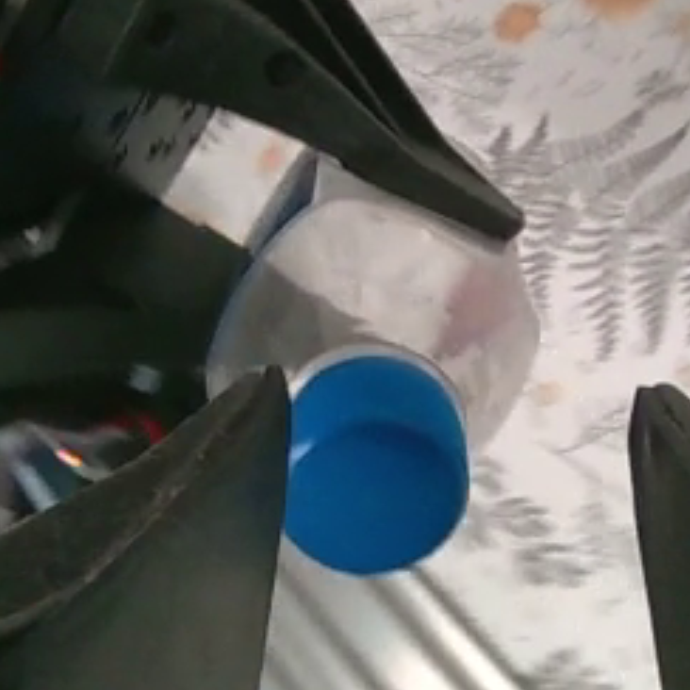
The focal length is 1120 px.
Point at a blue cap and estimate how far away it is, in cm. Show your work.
Location: (380, 465)
Endpoints: (377, 346), (377, 572)
Span in the image = 572 − 346 = 226 px
Physical span ≈ 3.5 cm
Depth = focal length × physical span ÷ span in the image = 1120 × 3.5 ÷ 226 = 17.3 cm
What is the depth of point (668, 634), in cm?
11.9
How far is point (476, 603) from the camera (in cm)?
43.8
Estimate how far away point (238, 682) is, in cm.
11.6
